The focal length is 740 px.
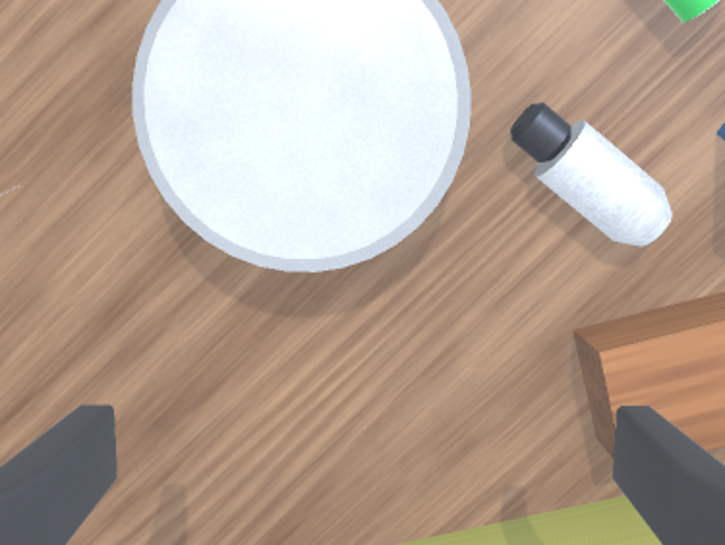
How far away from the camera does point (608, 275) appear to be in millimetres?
226

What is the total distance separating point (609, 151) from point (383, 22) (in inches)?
2.86

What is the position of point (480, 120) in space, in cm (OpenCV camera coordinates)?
(3.5, -4.5, 21.6)

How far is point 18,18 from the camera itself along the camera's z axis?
20.9cm

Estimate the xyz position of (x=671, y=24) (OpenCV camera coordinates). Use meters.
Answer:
(0.090, -0.073, 0.212)

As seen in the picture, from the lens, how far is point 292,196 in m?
0.184

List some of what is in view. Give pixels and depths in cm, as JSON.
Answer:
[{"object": "block", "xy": [693, 370], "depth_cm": 20.6}, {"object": "can", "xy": [302, 99], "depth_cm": 18.0}, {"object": "plug", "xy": [592, 176], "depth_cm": 20.0}]

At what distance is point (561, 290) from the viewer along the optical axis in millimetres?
226

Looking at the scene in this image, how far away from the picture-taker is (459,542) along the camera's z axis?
0.234m

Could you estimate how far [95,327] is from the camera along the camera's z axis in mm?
225

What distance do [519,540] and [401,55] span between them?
5.87 inches

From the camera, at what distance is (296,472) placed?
9.25 inches

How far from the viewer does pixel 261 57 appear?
0.584ft

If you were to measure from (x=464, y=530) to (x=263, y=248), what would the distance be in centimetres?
11.9
